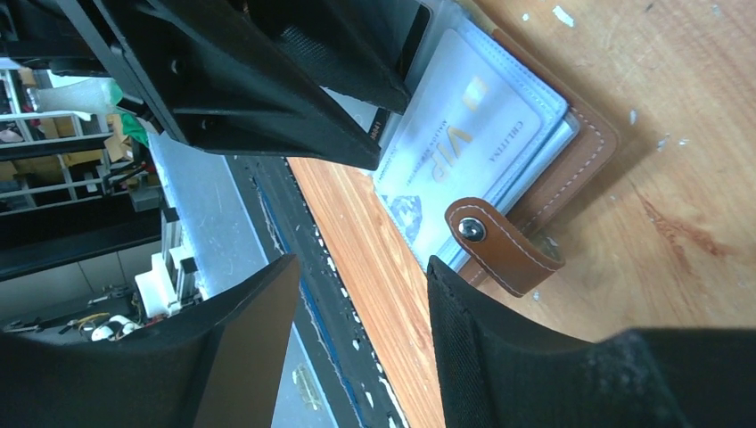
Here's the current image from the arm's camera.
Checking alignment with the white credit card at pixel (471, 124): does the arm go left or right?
right
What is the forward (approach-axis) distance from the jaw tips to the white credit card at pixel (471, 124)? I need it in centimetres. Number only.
3.4
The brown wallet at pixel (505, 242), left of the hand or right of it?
right
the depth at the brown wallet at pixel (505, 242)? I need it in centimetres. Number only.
12.4
